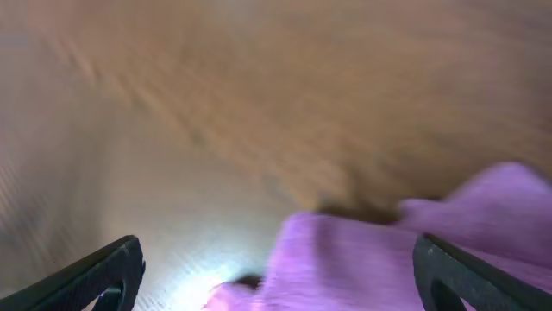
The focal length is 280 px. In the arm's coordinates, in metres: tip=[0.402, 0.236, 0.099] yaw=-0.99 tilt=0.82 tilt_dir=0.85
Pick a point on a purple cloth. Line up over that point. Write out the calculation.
Purple cloth: at (340, 263)
Going straight down, the gripper lands at: (311, 256)
Error right in the image ≈ 0.017 m
Error up in the image ≈ -0.004 m
Image right, in the arm's axes = (cos(yaw), sin(yaw)) = (cos(-0.99), sin(-0.99)) = (0.549, -0.836)
Image up, in the arm's axes = (-sin(yaw), cos(yaw)) = (0.836, 0.549)
Move = error right · image right + error up · image up = 0.017 · (0.549, -0.836) + (-0.004) · (0.836, 0.549) = (0.006, -0.016) m
Target = tip + move = (0.402, 0.236) + (0.006, -0.016) = (0.408, 0.220) m
Distance to move = √(0.006² + (-0.016)²) = 0.017 m
Lined up already (within 0.02 m)? 0.017 < 0.02, so yes
